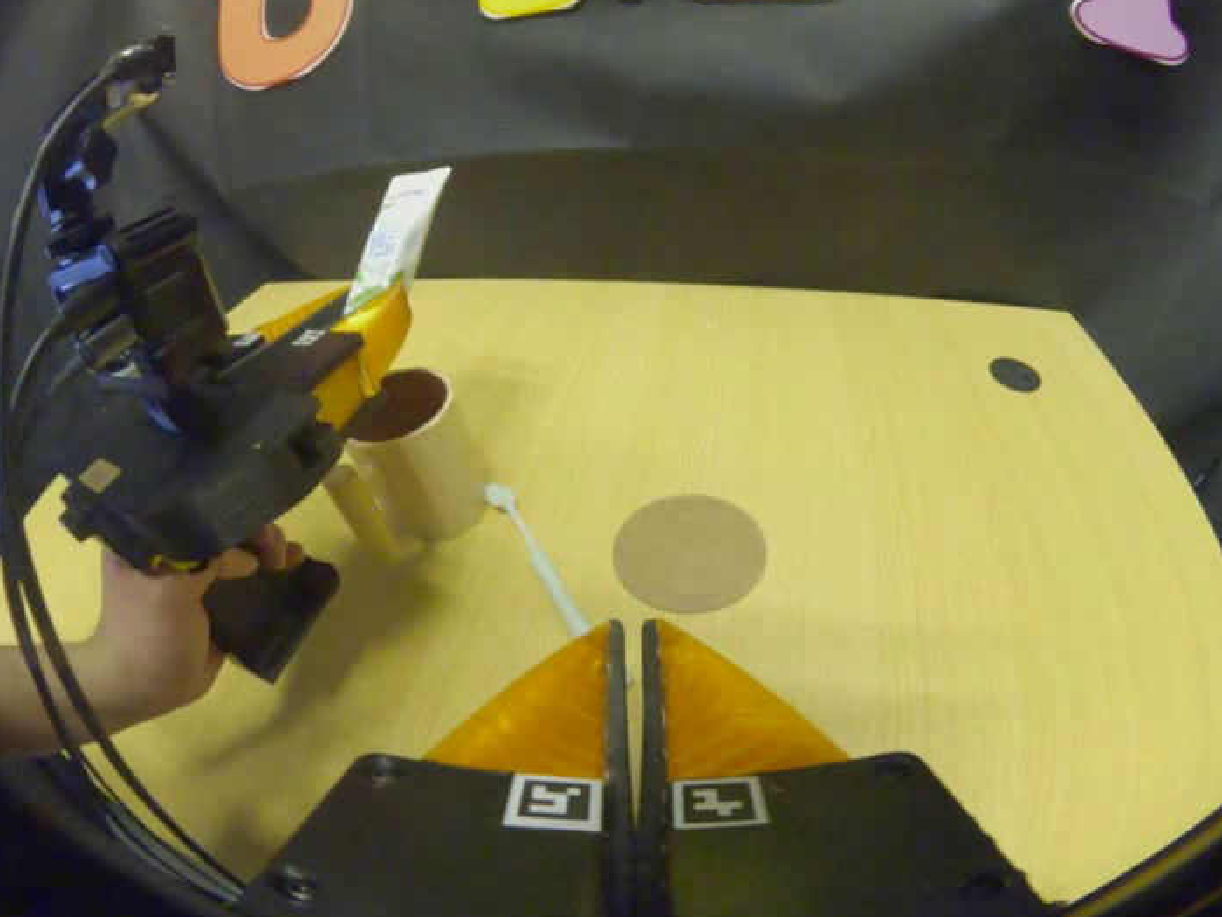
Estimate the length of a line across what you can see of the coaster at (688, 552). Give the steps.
Real size ≈ 9.3 cm
Edges: (613, 554), (767, 554)
Apparent size = 767 − 613 = 154 px
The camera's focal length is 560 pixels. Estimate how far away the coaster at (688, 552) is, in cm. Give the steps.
Depth = focal length × real size / apparent size = 560 × 9.3 / 154 = 33.8 cm
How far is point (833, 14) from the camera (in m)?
0.362
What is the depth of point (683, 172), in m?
0.504
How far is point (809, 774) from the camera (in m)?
0.066
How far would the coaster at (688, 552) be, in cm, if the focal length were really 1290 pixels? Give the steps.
Depth = focal length × real size / apparent size = 1290 × 9.3 / 154 = 77.9 cm
